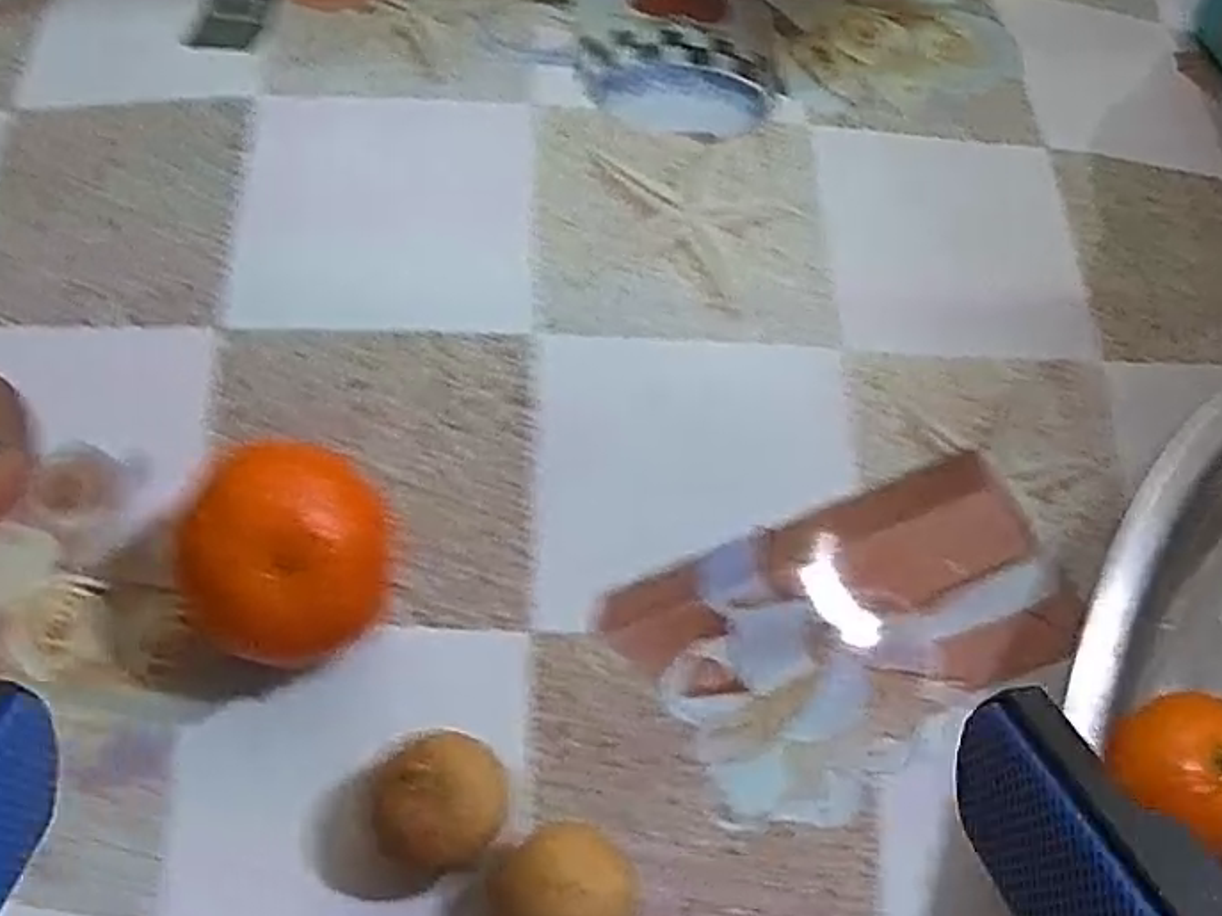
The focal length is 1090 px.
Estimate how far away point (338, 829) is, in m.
0.187
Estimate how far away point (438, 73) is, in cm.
26.2
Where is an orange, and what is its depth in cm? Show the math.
Position in the image: (285, 532)
Endpoints: (266, 662), (303, 444)
Size in the image = sqrt((303 - 266)^2 + (662 - 444)^2) = 221 px
True size ≈ 3.8 cm
Distance = focal length * true size / size in the image = 1090 * 3.8 / 221 = 18.7 cm
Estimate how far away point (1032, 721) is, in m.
0.097
